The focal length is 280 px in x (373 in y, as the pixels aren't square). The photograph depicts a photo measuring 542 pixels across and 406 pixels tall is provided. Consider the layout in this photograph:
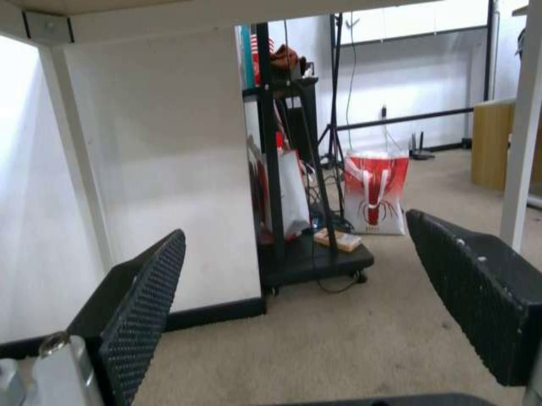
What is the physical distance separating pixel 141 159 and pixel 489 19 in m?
3.168

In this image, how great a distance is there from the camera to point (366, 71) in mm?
2847

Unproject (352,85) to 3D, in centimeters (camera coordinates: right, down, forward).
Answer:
(83.5, -95.2, 286.7)

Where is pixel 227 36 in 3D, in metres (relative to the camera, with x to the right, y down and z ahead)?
(-0.128, -0.364, 0.775)

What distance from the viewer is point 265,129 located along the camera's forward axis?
0.950 m

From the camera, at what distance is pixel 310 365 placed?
29.01 inches

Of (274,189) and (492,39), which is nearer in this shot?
(274,189)

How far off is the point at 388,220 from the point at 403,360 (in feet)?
2.307

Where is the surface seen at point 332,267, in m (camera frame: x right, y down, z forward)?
(0.220, 0.163, 0.997)

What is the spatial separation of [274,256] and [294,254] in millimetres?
84

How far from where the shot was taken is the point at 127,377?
0.252 ft

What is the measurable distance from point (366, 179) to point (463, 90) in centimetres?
244.9

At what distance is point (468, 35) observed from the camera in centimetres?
281.8

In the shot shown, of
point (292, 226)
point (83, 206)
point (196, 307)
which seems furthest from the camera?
point (292, 226)

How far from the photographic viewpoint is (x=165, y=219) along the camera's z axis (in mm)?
858

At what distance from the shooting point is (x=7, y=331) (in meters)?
0.889

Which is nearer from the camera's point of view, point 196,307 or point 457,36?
point 196,307

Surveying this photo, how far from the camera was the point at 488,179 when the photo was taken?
1802 mm

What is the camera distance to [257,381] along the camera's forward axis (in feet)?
2.354

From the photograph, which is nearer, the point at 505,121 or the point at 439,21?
the point at 505,121

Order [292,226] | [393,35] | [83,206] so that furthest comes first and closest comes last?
[393,35] > [292,226] > [83,206]

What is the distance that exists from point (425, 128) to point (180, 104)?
297.8cm

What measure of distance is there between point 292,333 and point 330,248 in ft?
1.077
